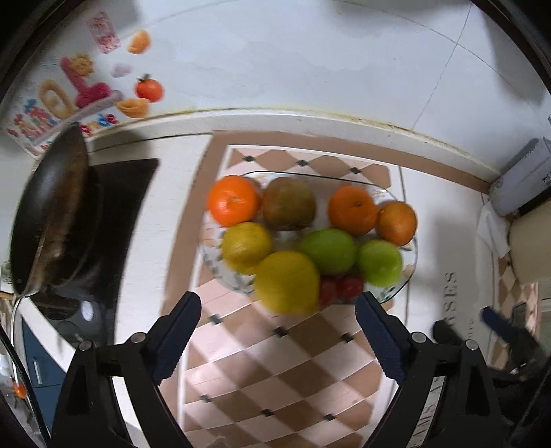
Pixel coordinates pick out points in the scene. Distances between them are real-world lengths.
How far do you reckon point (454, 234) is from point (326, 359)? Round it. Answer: 0.28 m
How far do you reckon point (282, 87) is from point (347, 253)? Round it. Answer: 0.24 m
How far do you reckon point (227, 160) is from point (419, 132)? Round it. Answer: 0.33 m
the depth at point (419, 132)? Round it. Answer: 0.27 m
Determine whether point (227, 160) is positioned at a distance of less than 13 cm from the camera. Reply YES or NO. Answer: NO
